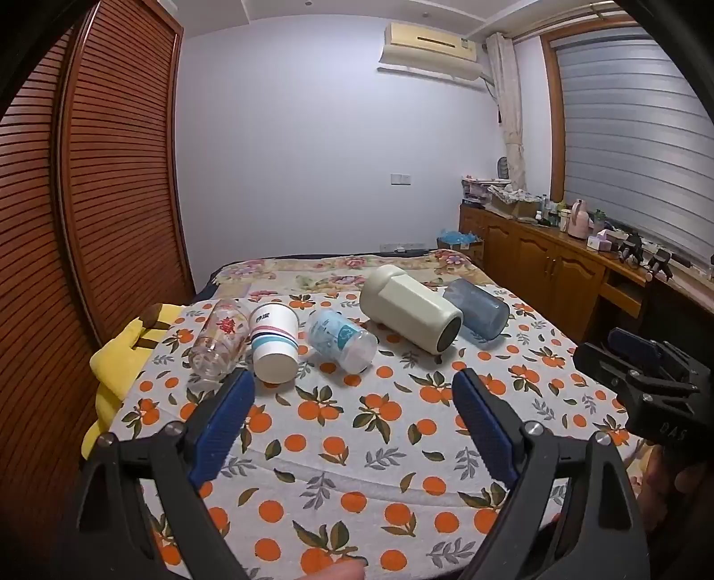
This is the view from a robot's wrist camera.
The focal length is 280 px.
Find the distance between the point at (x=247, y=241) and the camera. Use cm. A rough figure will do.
Along the camera's viewing axis, the point at (x=247, y=241) is 215 centimetres out.
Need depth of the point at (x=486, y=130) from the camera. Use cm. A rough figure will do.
The distance between the lens and the point at (x=486, y=130) is 201 centimetres.
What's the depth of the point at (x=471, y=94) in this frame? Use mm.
The point at (x=471, y=94) appears at a camera distance of 1843 millimetres.
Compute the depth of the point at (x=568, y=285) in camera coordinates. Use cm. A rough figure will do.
Seen from the camera, the point at (x=568, y=285) lies at a depth of 120 centimetres.
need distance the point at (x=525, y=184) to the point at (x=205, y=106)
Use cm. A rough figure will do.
distance from the point at (x=525, y=184) to the point at (x=205, y=106) is roughly 273 centimetres
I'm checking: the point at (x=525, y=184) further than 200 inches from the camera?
No
